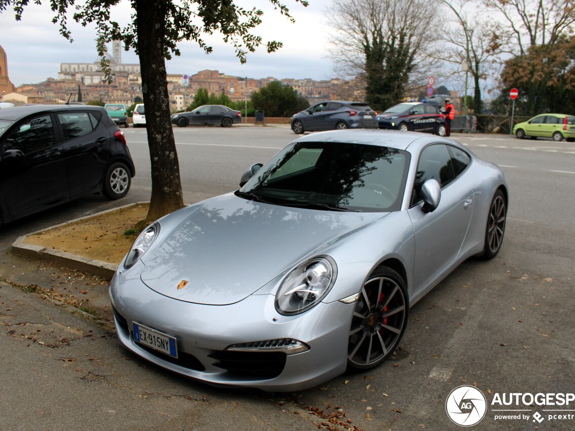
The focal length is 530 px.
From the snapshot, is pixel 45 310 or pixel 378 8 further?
pixel 378 8

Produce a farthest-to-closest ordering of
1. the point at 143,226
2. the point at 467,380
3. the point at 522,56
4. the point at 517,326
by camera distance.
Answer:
the point at 522,56 → the point at 143,226 → the point at 517,326 → the point at 467,380

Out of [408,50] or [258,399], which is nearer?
[258,399]

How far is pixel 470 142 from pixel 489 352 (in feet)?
64.6

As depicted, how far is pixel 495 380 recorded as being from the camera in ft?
10.9

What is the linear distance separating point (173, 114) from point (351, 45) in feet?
63.5

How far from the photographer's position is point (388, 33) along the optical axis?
45.4 m

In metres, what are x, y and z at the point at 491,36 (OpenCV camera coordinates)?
(15.37, -13.51, 40.26)

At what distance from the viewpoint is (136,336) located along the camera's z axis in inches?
127

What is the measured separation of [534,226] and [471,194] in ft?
8.83

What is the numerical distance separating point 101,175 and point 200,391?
18.6ft

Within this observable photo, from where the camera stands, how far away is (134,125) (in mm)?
32832

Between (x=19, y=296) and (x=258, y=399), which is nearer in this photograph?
(x=258, y=399)

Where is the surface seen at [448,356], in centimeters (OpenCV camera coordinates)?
(109, 96, 362)

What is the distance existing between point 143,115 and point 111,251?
28.7 metres

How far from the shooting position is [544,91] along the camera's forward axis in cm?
3872

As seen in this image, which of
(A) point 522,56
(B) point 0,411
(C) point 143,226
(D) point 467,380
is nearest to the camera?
(B) point 0,411

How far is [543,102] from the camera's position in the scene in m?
38.8

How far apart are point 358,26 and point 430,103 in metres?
23.8

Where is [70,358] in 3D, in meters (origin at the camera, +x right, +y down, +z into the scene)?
(-1.41, 0.93, 3.43)

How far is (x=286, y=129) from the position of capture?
97.6ft

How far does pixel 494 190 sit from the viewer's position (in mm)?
5414

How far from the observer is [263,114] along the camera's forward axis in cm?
4054
